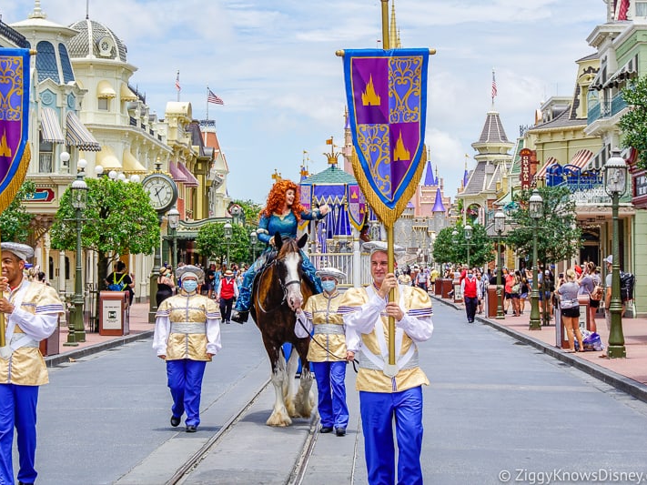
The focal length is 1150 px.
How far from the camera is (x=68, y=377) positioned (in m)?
19.5

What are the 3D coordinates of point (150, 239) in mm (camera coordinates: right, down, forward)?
(-5304, -84, 35348)

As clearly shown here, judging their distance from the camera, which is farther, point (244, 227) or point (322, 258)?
point (244, 227)

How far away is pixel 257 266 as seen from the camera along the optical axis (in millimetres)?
13234

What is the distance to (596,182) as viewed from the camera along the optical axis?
48.6 meters

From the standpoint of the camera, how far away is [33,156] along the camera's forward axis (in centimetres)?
4275

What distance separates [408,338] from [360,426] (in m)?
5.41

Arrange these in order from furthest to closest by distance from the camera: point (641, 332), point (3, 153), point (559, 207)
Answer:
point (559, 207) → point (641, 332) → point (3, 153)

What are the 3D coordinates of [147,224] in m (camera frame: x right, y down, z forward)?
(-5.32, -0.55, 34.88)

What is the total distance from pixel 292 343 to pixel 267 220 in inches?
59.2

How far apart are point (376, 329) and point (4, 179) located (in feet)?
13.1

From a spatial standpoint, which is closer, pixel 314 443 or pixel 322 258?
pixel 314 443

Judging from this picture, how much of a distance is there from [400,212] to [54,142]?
38.6 meters

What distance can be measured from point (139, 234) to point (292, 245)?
2315 cm

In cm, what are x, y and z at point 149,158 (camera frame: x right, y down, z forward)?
(-1080, -520, 7157)

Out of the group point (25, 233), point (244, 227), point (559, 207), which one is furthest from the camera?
point (244, 227)

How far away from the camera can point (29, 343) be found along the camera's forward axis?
8507mm

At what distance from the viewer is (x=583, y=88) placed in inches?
2637

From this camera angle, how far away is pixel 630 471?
10086 mm

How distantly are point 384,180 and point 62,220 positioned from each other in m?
25.1

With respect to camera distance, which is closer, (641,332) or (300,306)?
(300,306)

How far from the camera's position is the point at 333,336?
1224cm

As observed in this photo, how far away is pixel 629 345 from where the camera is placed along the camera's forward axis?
26.2 metres
